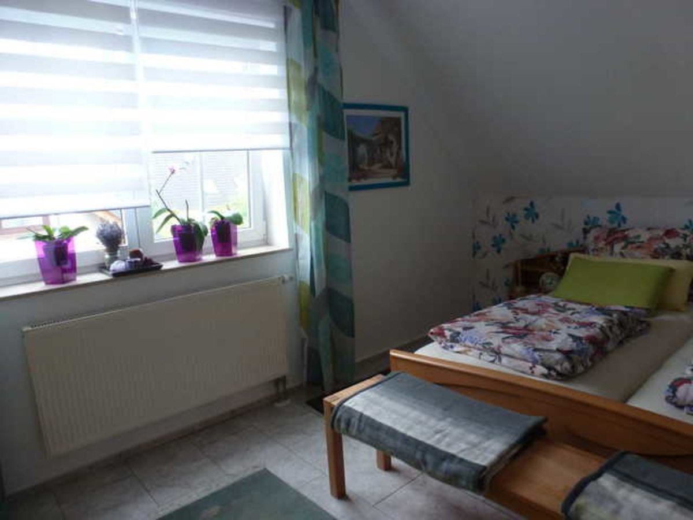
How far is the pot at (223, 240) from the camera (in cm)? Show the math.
Endpoints: (223, 220), (223, 257)
True size ≈ 21.3 cm
Apparent size = 257 − 220 = 37 px
Focal length ≈ 480 px
Depth = focal length × true size / apparent size = 480 × 21.3 / 37 = 276.3 cm
